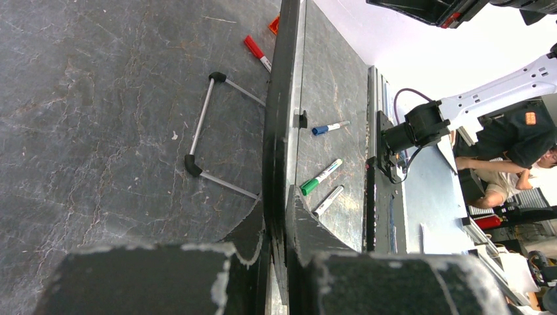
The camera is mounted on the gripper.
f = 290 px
The surface at (370, 67) closer than 2 m to the lens? -> Yes
Would the surface at (441, 270) be more than 0.08 m from the camera in this shot? -> No
How far back from the lens is the surface at (358, 73) (m)? A rough figure will do. -> 0.77 m
